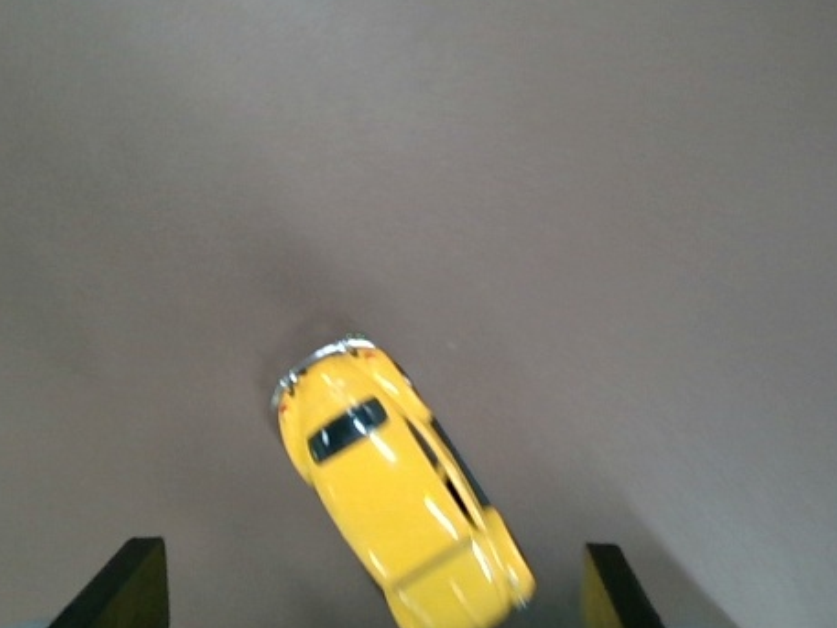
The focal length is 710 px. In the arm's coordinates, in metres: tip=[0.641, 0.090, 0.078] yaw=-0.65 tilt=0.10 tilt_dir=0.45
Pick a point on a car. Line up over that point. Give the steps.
Car: pixel (396, 502)
Where the gripper would land: (383, 491)
Gap right in the image ~ 0.004 m
Gap up in the image ~ -0.003 m
Image right, in the arm's axes = (cos(yaw), sin(yaw)) = (cos(-0.65), sin(-0.65)) = (0.796, -0.605)
Image up, in the arm's axes = (-sin(yaw), cos(yaw)) = (0.605, 0.796)
Move = gap right * image right + gap up * image up = 0.004 * (0.796, -0.605) + (-0.003) * (0.605, 0.796) = (0.001, -0.005) m
New position = tip + move = (0.641, 0.090) + (0.001, -0.005) = (0.642, 0.085) m
Length of the move = sqrt(0.001**2 + (-0.005)**2) = 0.005 m
Lined up before the move (within 0.02 m)? 0.005 < 0.02, so yes
